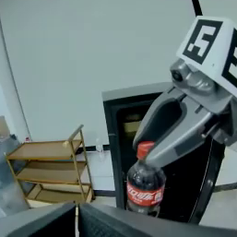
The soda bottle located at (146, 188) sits 19.0 cm from the camera.
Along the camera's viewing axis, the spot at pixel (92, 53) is 111.0 cm out.
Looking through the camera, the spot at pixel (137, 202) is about 20.0 cm away.
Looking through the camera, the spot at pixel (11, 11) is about 94.7 cm away.
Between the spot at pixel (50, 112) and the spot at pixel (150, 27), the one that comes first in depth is the spot at pixel (150, 27).
